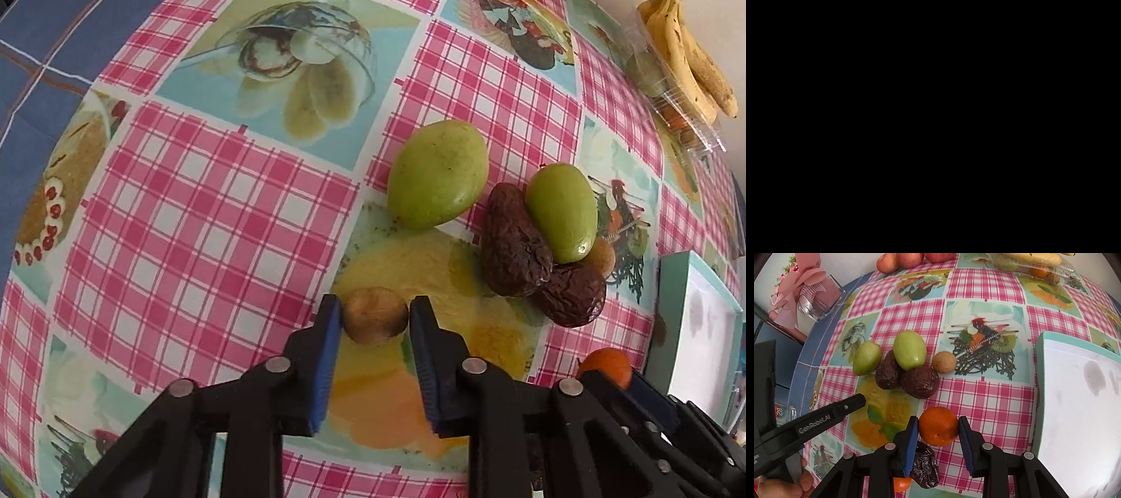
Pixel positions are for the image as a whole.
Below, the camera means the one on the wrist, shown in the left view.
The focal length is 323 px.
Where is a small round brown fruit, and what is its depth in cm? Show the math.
Pixel: (375, 319)
Edges: (371, 287), (379, 344)
Apparent size = √((379 − 371)² + (344 − 287)²) = 58 px
True size ≈ 2.2 cm
Distance = focal length × true size ÷ apparent size = 323 × 2.2 ÷ 58 = 12.3 cm
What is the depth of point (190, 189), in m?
0.12
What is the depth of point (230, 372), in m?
0.11
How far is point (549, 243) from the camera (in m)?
0.13
